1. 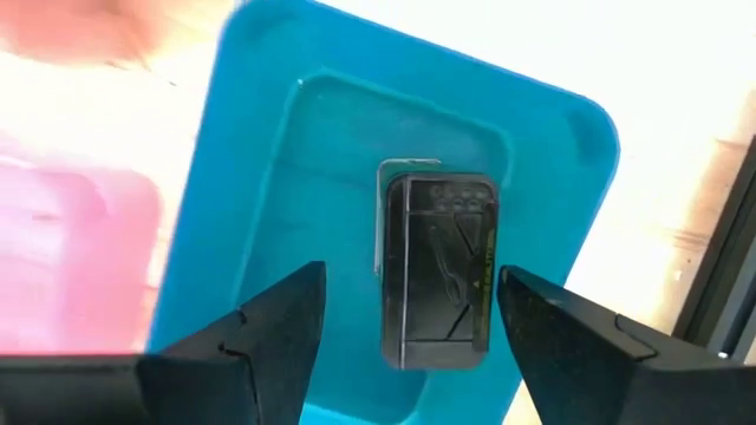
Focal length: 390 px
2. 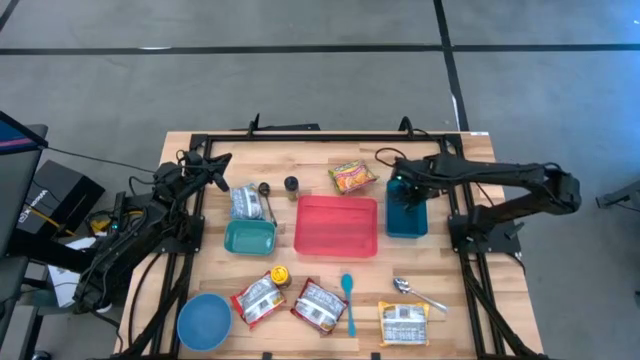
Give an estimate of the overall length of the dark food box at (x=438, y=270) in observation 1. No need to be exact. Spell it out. two inches
